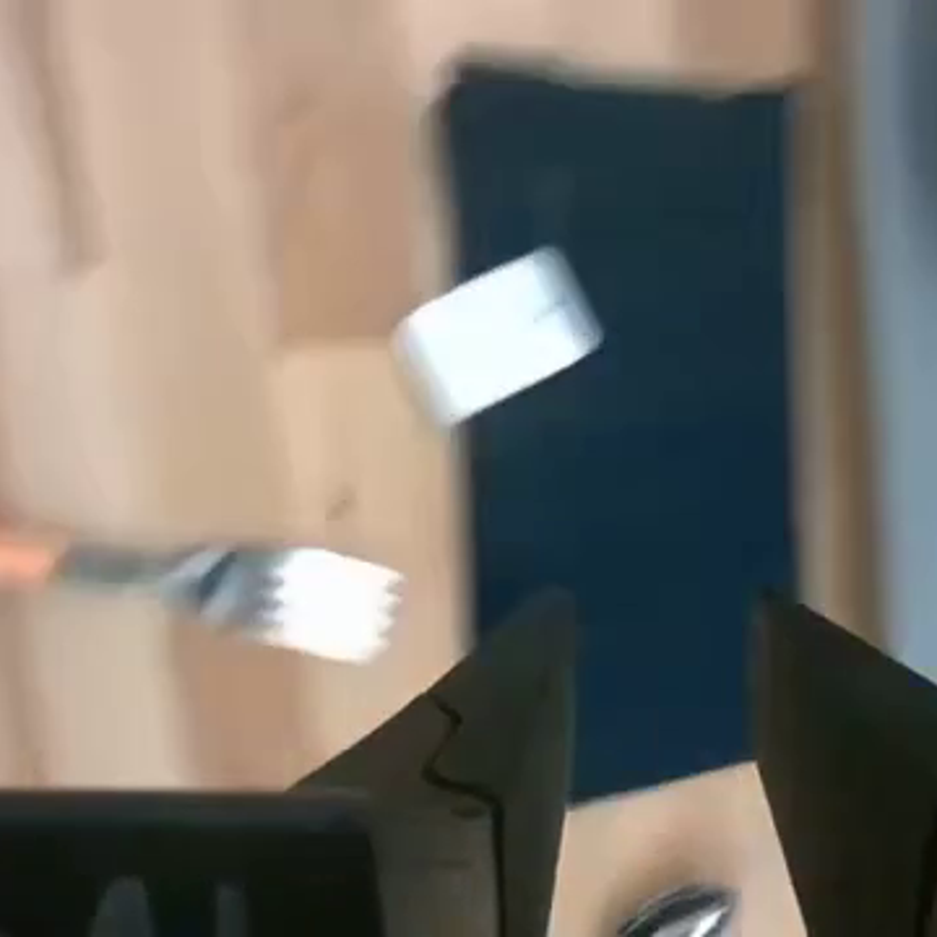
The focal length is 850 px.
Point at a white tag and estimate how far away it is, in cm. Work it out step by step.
Pixel: (495, 334)
Endpoints: (410, 378), (585, 291)
Size in pixels = √((585 − 410)² + (378 − 291)²) = 195 px
Physical size ≈ 6.1 cm
Depth = focal length × physical size ÷ size in pixels = 850 × 6.1 ÷ 195 = 26.6 cm
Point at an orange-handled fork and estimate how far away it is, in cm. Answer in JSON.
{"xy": [222, 576], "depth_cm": 24.8}
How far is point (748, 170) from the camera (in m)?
0.277
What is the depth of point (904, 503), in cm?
29.1
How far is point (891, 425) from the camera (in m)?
0.287
